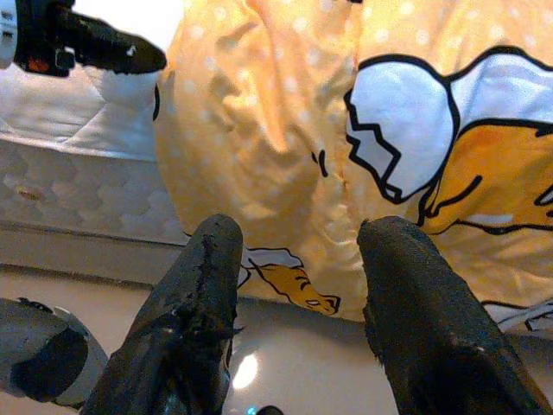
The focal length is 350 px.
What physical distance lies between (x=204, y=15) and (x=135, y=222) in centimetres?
32.5

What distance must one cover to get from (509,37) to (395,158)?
122 mm

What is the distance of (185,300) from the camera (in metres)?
0.065

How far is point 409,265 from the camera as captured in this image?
7.5 centimetres

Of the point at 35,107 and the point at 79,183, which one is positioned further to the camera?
the point at 79,183

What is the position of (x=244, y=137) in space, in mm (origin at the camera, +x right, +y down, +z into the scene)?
(-29, -63, 330)

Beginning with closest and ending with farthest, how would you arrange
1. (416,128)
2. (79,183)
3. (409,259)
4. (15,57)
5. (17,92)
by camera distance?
(409,259) < (15,57) < (416,128) < (17,92) < (79,183)

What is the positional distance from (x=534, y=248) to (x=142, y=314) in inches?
15.82

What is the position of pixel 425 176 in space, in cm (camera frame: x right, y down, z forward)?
(13.2, -2.5, 31.0)

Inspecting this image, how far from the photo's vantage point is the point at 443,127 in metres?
0.288

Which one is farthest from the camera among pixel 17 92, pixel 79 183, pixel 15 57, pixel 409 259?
pixel 79 183

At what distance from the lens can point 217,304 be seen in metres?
0.068

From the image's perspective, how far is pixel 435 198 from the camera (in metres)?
0.329

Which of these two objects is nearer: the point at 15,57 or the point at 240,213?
the point at 15,57

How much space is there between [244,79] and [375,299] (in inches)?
10.44

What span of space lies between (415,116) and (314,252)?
0.196 metres

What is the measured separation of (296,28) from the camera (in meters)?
0.290

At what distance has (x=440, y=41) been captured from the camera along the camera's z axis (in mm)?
274

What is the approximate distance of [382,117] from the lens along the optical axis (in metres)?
0.293

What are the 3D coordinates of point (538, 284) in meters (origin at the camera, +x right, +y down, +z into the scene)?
(0.287, 0.086, 0.383)

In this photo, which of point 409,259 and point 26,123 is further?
point 26,123

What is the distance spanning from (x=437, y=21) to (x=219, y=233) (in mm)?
281

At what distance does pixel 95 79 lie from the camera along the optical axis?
0.346 m
